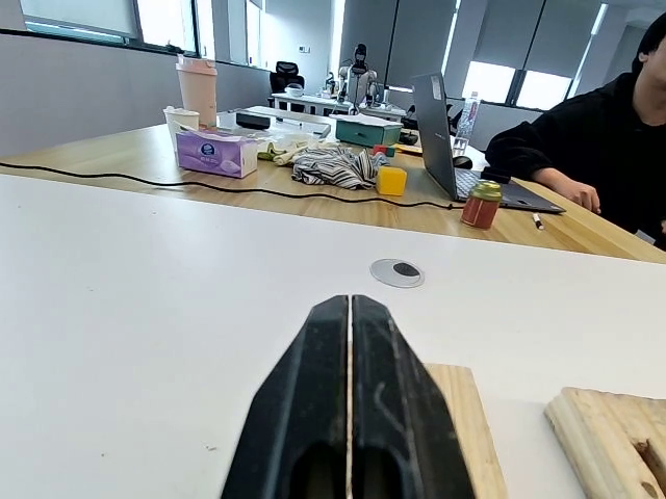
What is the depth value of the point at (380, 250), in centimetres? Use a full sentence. Seen from the camera, the point at (380, 250) lies at a depth of 37.8cm.
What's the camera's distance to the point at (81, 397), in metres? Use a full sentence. The point at (81, 397) is at a depth of 0.176m.
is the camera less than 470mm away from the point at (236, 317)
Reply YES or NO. YES
